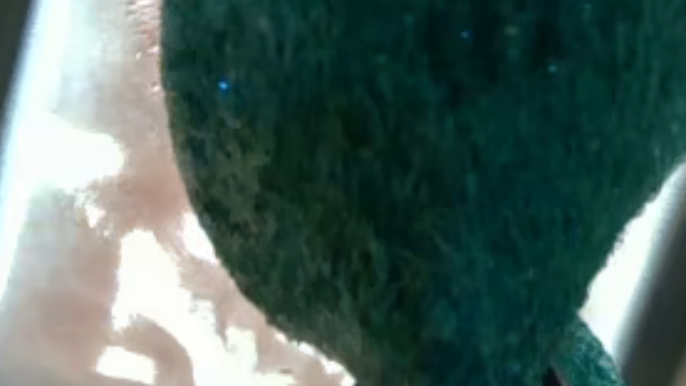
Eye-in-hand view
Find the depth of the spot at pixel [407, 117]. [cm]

I'd estimate 7.0 centimeters.

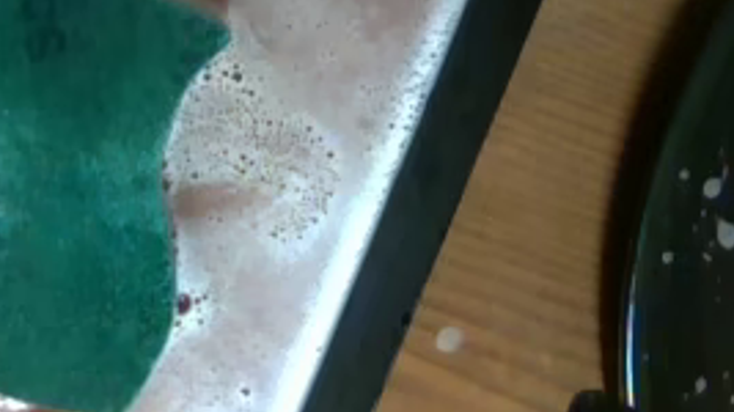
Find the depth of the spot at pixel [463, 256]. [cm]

I'd estimate 30.1 centimeters.

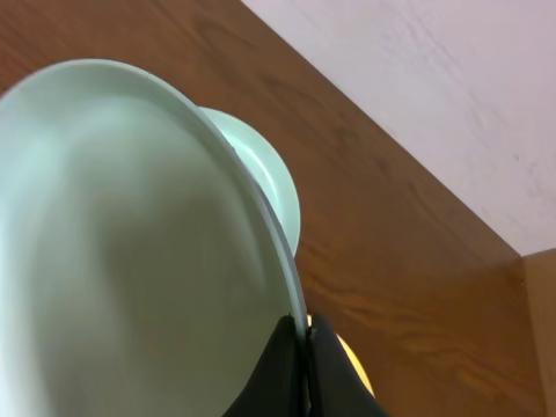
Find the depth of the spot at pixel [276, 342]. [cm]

I'd estimate 7.8 centimeters.

